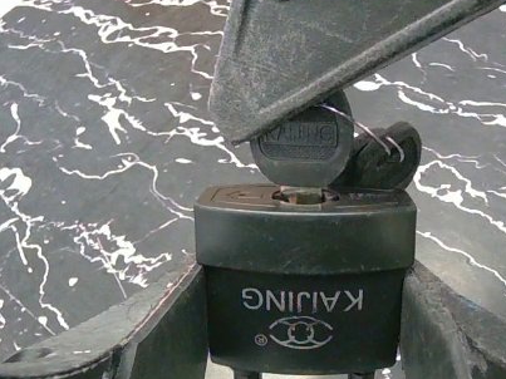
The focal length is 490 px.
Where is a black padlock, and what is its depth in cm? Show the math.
Pixel: (304, 277)
Endpoints: (209, 321), (398, 329)
Size in pixels = √((398 − 209)² + (329 − 321)²) = 189 px
Real size ≈ 5.0 cm
Distance = focal length × real size / size in pixels = 490 × 5.0 / 189 = 13.0 cm
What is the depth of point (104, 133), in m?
0.358
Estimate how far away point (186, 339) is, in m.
0.111
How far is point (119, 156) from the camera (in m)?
0.344
